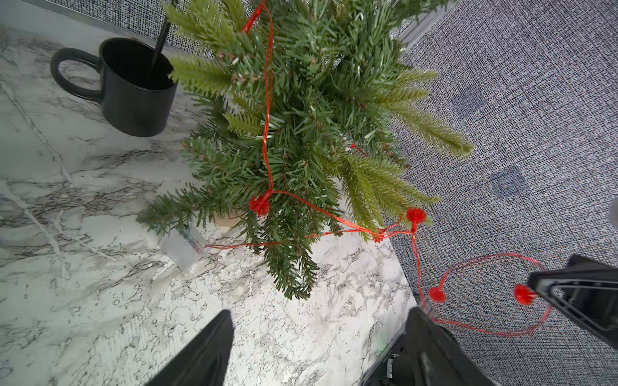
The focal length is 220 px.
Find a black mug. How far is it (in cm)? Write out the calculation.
Pixel: (134, 97)
Edge pixels: (99, 103), (144, 43)
Span in pixels = √((144 − 99)² + (103 − 43)²) = 75 px
Physical span ≈ 9.8 cm
Distance = focal length × physical span / span in pixels = 220 × 9.8 / 75 = 28.7 cm
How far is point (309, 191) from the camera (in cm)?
19.5
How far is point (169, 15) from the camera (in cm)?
14.4
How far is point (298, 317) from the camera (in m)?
0.390
